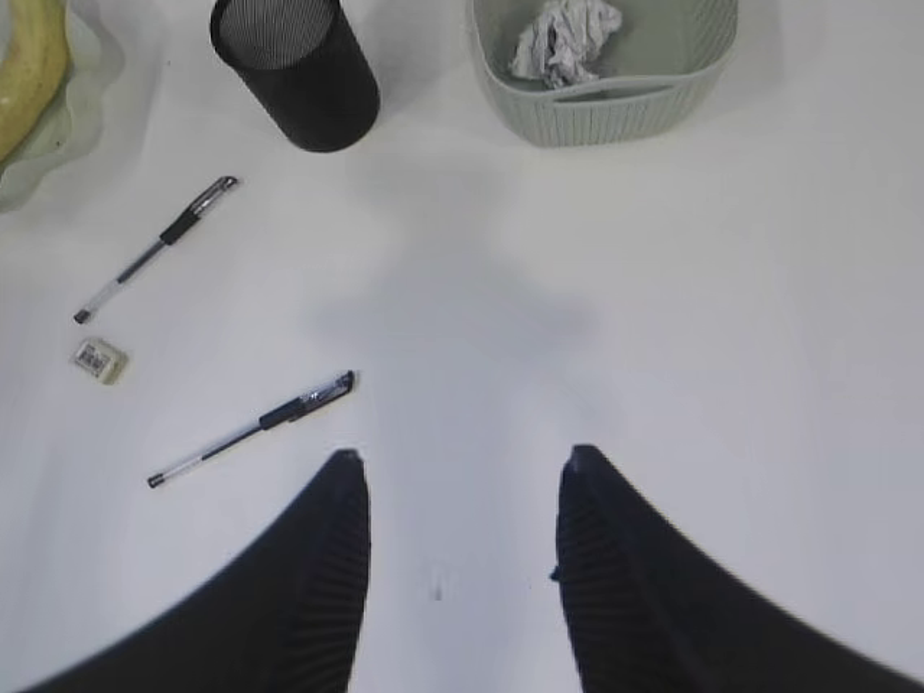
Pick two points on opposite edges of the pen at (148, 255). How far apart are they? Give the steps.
Actual size ≈ 15.1 cm
Opposite edges: (77, 322), (232, 177)
Size in pixels = sqrt((232 - 77)^2 + (322 - 177)^2) = 212 px
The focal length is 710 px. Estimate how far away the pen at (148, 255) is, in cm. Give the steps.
Depth = focal length * actual size / size in pixels = 710 * 15.1 / 212 = 50.6 cm
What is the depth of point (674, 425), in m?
0.43
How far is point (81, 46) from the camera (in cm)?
54.6
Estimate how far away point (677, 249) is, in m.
0.46
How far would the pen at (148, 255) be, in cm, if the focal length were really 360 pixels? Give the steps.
Depth = focal length * actual size / size in pixels = 360 * 15.1 / 212 = 25.6 cm
